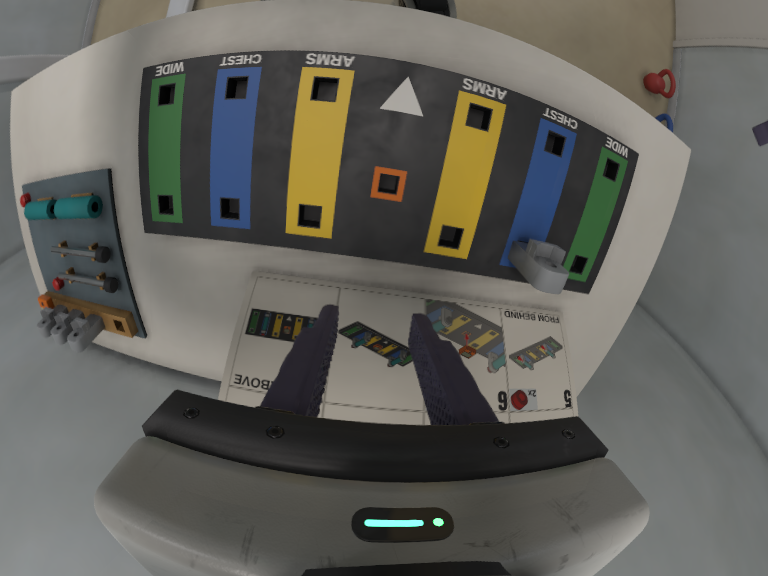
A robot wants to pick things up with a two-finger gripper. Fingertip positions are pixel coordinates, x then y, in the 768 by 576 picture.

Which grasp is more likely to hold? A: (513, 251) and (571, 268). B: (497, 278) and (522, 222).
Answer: A

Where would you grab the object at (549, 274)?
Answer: [[528, 288], [555, 238]]

